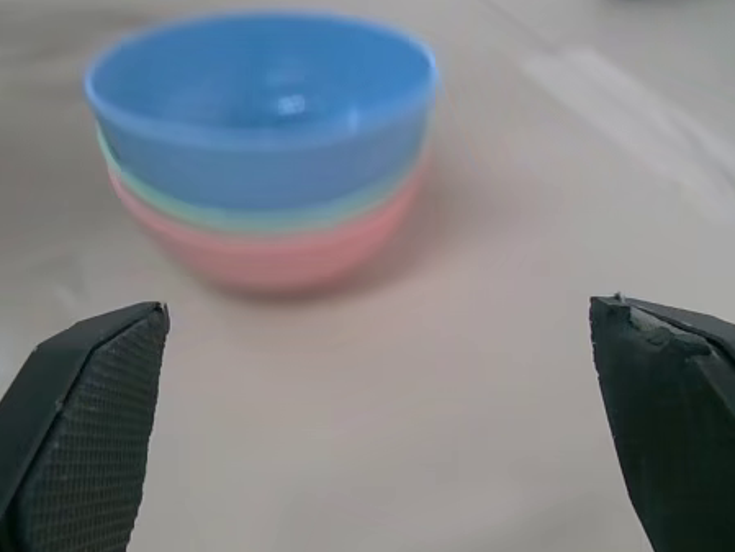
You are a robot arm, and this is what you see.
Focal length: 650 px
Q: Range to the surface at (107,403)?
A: 7.4 cm
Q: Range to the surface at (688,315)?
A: 8.7 cm
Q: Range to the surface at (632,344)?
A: 9.1 cm
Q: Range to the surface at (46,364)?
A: 7.2 cm
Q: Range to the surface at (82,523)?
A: 6.7 cm
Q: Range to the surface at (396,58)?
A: 28.4 cm
